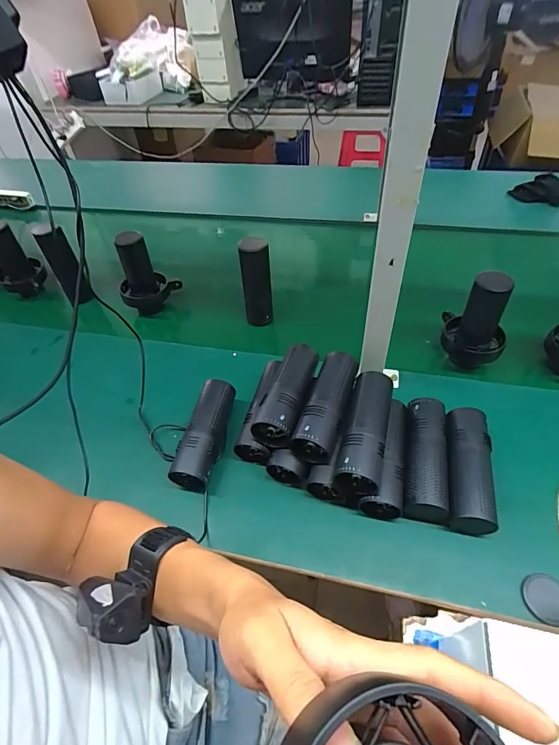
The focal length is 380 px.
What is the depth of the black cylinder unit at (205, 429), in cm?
58.2
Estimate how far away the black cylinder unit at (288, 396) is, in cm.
55.9
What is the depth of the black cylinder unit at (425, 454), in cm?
53.3
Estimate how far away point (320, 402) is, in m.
0.517
